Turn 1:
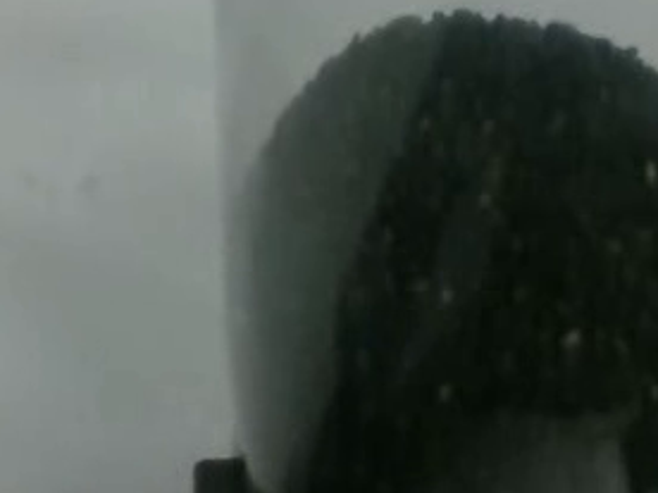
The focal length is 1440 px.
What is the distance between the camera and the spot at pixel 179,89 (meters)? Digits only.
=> 0.290
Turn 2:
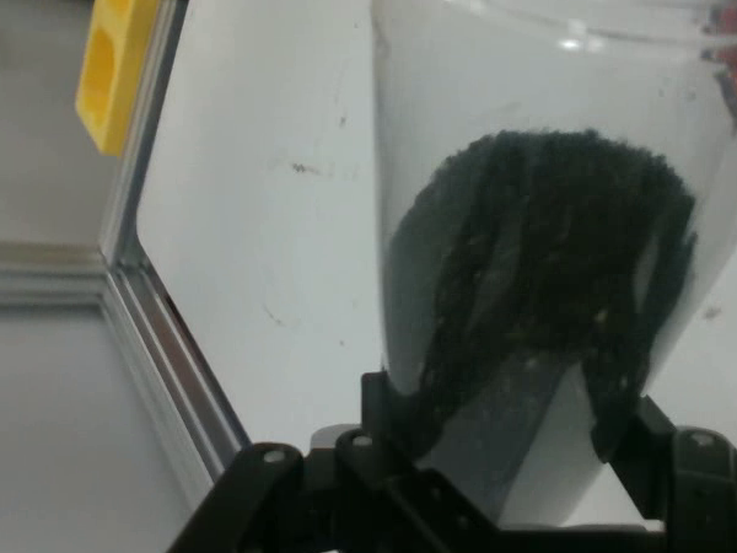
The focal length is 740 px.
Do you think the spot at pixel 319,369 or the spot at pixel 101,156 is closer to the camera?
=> spot at pixel 319,369
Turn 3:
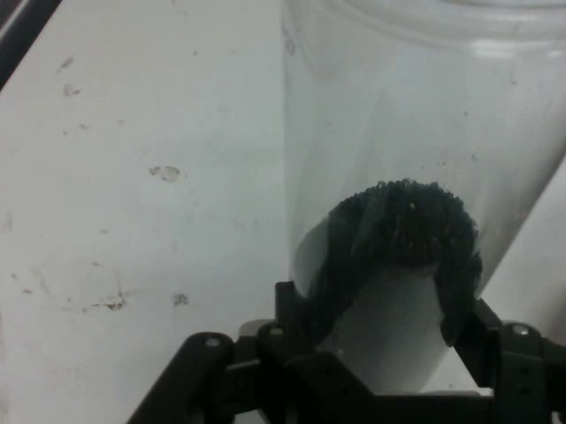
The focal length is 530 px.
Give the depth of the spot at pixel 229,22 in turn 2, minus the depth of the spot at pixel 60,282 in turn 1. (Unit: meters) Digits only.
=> 0.391
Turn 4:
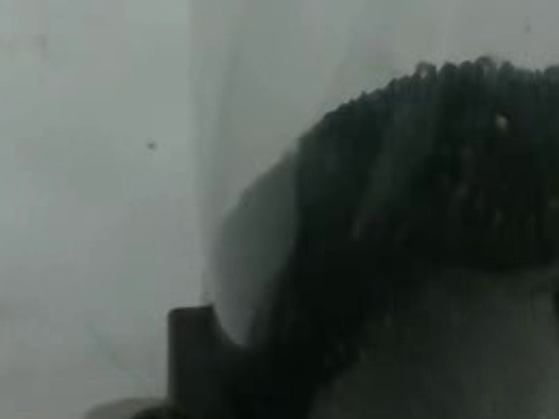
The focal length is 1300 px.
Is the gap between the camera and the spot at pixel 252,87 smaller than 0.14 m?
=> no
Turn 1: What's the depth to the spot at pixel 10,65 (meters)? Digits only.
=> 0.291
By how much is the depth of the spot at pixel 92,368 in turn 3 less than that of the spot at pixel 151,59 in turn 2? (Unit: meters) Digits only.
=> 0.590
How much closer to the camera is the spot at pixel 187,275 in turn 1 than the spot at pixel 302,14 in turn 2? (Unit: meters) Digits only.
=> 0.292
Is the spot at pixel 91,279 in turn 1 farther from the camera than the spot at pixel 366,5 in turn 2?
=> no
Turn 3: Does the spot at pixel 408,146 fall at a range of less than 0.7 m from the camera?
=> yes
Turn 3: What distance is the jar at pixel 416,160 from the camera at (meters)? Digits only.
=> 0.322
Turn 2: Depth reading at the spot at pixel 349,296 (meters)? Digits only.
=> 0.500
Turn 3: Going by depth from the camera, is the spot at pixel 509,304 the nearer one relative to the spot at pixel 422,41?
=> yes
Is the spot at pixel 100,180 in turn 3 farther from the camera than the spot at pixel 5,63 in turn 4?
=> yes
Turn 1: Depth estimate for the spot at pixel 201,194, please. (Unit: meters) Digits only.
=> 0.273
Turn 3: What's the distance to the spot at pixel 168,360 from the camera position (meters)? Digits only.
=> 0.270
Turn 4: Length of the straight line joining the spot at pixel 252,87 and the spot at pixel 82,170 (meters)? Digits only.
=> 0.046
